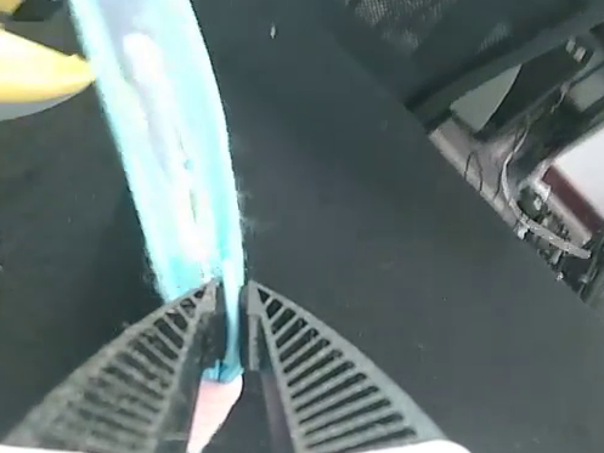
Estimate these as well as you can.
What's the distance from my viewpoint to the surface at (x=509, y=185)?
60.4 inches
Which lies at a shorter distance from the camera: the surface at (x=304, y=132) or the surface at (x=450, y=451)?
the surface at (x=450, y=451)
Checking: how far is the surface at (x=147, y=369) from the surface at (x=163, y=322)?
0.8 inches
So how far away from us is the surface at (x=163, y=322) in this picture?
4.6 inches
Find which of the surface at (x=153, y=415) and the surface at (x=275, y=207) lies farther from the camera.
the surface at (x=275, y=207)
